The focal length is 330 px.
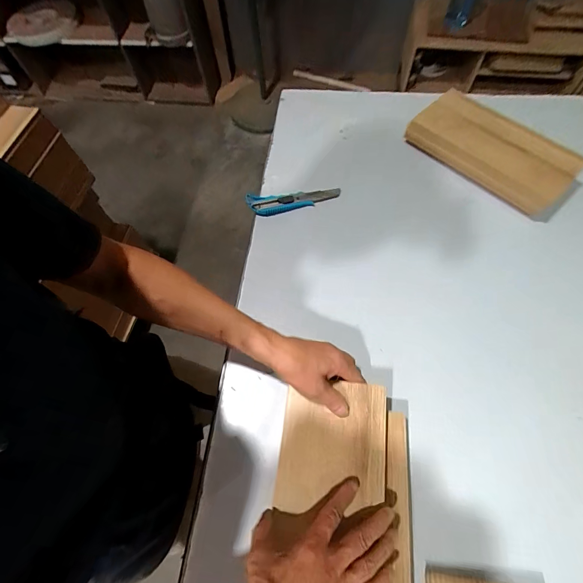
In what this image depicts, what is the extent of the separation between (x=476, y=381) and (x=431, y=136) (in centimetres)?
51.9

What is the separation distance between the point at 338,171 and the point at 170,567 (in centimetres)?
161.3

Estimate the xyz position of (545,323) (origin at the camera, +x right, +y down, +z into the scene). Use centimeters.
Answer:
(49.9, 6.3, 64.5)

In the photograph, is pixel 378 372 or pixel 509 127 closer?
pixel 378 372

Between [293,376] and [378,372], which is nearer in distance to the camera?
[293,376]

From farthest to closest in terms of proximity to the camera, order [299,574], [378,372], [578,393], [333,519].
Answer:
[578,393] → [378,372] → [333,519] → [299,574]

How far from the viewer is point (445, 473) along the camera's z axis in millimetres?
674

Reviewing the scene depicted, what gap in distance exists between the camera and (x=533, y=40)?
141.2cm

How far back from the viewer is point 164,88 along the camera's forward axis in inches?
86.09

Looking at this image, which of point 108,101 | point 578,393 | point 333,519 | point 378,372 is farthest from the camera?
point 108,101

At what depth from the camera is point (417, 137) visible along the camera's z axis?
26.38 inches

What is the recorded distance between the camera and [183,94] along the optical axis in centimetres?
212.9

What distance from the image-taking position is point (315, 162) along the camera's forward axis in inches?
40.83

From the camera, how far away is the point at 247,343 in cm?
40.6

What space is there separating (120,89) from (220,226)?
1.354 meters

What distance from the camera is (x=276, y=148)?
1046mm

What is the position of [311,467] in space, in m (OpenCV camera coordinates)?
(0.026, 0.221, 0.413)

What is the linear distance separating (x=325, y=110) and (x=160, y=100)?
1.919 m

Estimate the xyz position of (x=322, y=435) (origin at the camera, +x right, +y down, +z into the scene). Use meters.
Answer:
(0.040, 0.188, 0.428)

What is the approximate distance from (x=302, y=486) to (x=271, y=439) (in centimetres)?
9.9

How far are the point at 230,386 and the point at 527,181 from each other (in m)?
0.632

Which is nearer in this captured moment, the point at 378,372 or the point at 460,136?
the point at 378,372

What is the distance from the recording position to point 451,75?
5.452ft
